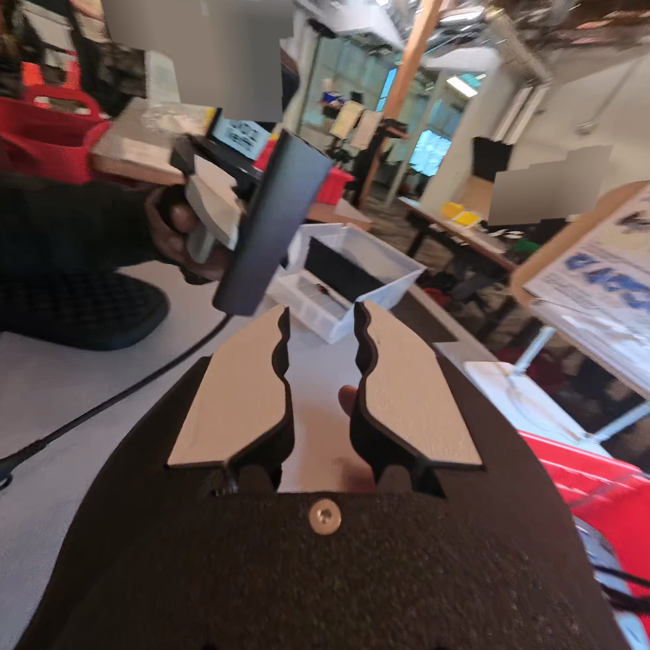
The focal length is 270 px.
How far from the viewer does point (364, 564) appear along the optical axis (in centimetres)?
4.4

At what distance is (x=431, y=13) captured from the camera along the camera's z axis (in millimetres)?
3388

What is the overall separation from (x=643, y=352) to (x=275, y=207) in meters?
0.475

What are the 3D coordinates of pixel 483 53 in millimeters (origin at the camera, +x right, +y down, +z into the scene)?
(2352, -4028, 4044)

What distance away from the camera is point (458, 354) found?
548 millimetres

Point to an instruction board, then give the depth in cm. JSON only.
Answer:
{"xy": [598, 281], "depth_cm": 39.2}

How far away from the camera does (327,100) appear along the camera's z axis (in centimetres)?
343.1

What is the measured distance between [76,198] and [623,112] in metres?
5.405

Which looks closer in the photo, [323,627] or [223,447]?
[323,627]

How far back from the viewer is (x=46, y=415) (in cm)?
22.8

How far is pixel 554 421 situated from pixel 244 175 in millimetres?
584

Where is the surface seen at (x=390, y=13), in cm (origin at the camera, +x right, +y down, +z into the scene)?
(97.9, -468.6, 409.7)

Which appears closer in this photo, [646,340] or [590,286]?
[646,340]

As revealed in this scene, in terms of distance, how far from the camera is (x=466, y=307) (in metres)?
2.875

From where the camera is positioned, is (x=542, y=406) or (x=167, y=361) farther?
(x=542, y=406)

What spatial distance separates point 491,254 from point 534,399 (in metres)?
1.410

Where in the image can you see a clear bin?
(383, 256)

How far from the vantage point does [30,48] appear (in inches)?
102.67

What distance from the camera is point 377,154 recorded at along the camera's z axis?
3.218 m

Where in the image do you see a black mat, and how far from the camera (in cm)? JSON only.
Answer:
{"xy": [70, 309], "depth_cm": 29.3}
